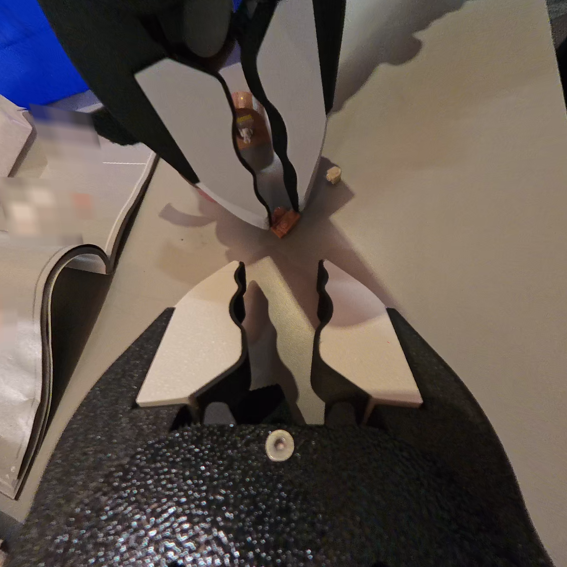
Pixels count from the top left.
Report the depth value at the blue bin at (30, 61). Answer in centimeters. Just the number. 23.0
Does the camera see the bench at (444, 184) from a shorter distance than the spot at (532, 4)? Yes
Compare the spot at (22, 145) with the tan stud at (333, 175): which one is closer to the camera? tan stud at (333, 175)
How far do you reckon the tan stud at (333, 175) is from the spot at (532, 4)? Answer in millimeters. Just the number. 200
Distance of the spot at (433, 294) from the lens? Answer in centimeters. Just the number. 13.5
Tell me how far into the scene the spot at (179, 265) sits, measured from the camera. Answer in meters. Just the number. 0.175
